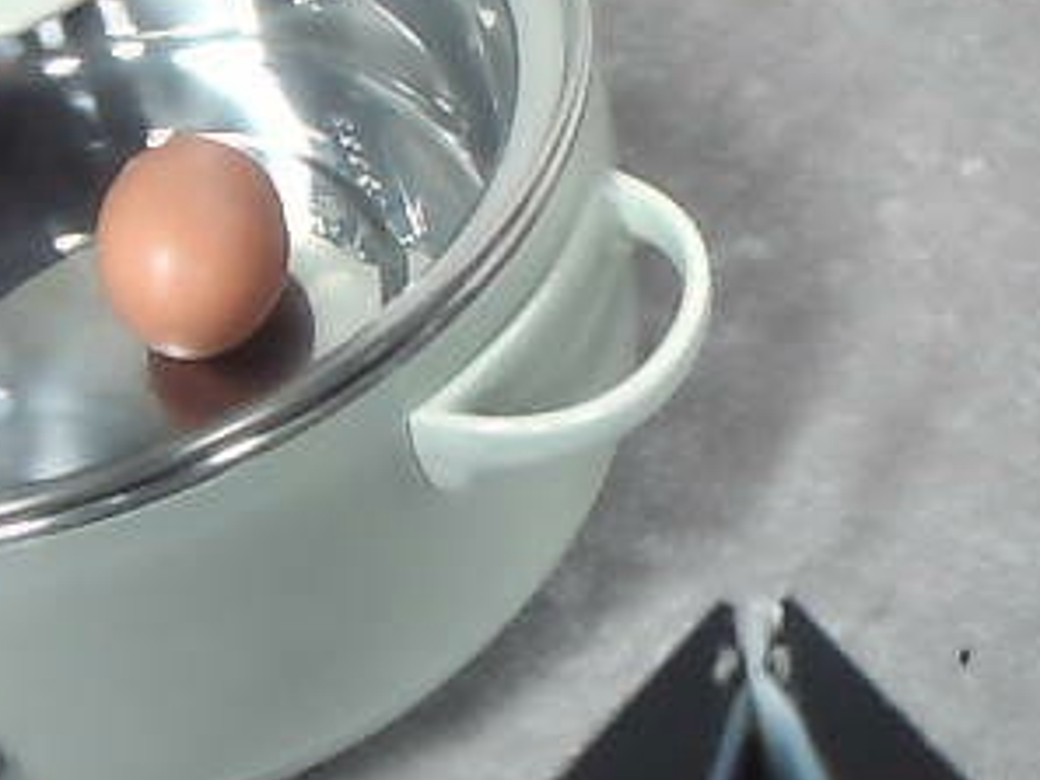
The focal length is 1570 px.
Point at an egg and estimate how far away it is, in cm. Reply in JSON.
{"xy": [197, 246], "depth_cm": 36.0}
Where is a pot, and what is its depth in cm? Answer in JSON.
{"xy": [138, 554], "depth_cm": 26.7}
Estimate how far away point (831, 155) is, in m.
0.494
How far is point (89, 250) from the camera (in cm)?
43.4
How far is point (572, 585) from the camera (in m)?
0.403
